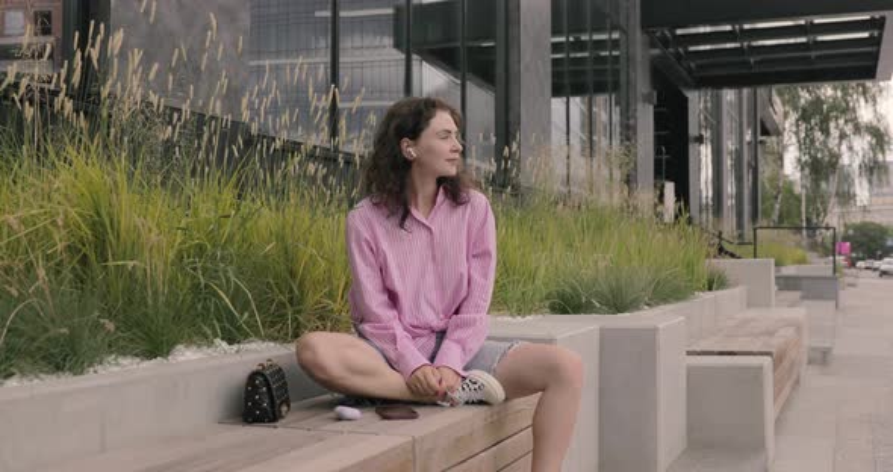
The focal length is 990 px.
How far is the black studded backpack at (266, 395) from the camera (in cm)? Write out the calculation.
Opposite edges: (267, 360), (267, 423)
Physical size: about 17.0 cm
Apparent size = 423 - 360 = 63 px
Depth = focal length * physical size / apparent size = 990 * 17.0 / 63 = 267.1 cm
